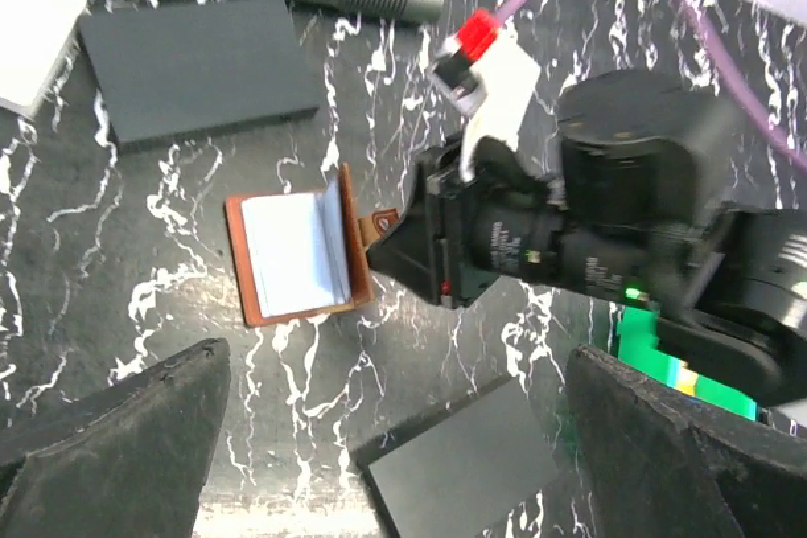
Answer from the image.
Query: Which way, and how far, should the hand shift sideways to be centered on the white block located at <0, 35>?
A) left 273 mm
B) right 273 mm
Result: A
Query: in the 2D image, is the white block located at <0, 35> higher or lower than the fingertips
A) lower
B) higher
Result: B
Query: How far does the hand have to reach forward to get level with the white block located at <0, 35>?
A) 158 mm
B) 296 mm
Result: B
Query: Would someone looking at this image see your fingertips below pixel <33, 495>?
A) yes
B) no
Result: B
